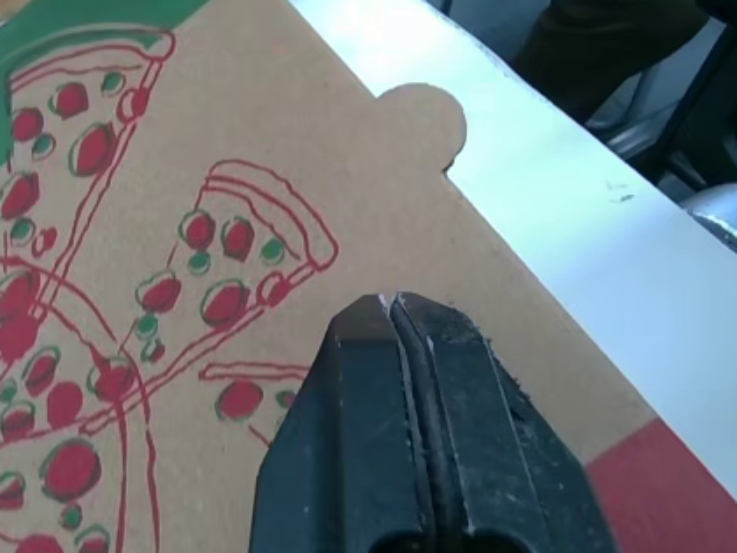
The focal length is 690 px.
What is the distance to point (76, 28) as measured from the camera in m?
0.154

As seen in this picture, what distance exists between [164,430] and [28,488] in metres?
0.028

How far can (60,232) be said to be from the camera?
13.3cm

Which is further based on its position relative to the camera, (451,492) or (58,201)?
(58,201)

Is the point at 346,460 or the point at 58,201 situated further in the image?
the point at 58,201

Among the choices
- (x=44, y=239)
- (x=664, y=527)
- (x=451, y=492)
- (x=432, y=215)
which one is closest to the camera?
(x=451, y=492)

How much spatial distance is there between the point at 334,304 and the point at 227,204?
0.098ft

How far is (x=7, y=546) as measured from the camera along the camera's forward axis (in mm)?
110

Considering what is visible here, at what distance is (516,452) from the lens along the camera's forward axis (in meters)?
0.066

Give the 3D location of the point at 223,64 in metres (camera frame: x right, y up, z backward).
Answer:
(-0.028, 0.041, -0.131)

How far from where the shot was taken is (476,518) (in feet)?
0.192

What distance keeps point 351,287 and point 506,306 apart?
0.023m

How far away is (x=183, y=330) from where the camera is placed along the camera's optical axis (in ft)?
0.368

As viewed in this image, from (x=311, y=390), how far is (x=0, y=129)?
0.381 ft

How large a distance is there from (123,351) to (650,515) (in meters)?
0.083

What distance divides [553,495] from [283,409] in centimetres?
4.6

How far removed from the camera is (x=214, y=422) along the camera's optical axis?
0.104 metres

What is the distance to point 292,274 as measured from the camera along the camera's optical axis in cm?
10.8

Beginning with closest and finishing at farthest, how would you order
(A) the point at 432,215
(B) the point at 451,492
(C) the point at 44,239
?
1. (B) the point at 451,492
2. (A) the point at 432,215
3. (C) the point at 44,239

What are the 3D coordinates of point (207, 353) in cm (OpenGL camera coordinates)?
(-2.5, -1.2, -10.9)

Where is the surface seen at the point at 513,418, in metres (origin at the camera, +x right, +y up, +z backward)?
(0.015, -0.014, -0.071)

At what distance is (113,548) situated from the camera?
0.340ft

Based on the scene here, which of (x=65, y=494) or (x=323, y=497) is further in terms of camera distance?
(x=65, y=494)
